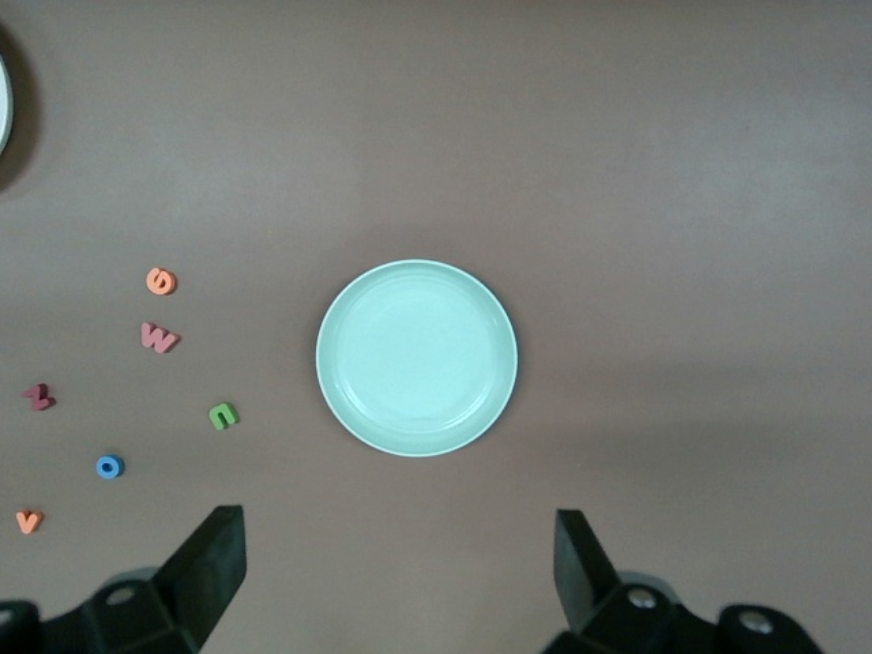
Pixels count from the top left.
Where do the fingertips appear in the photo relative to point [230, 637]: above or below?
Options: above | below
above
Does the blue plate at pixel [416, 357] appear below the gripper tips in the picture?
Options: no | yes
no
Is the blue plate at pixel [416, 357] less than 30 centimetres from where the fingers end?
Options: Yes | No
No
